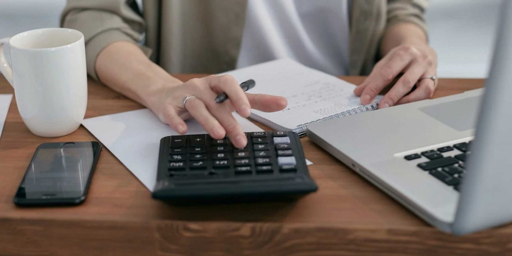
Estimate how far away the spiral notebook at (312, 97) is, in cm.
73.2
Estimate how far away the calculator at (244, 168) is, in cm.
46.7
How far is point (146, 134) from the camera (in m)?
0.604
